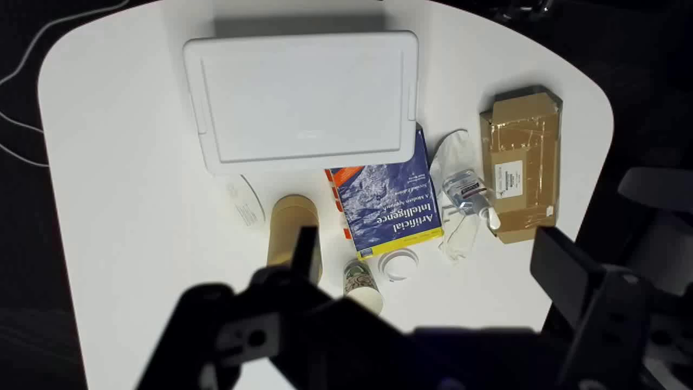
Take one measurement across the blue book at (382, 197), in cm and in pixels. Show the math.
Physical size ≈ 18.6 cm
Endpoints: (340, 211), (432, 182)
Apparent size = √((432 - 340)² + (211 - 182)²) = 96 px
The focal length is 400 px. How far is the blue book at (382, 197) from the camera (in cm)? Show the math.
Depth = focal length × physical size / apparent size = 400 × 18.6 / 96 = 77.5 cm
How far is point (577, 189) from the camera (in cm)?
85.2
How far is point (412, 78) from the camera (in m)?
0.59
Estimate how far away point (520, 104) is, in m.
0.71
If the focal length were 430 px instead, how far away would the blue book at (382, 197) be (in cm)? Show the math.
Depth = focal length × physical size / apparent size = 430 × 18.6 / 96 = 83.3 cm
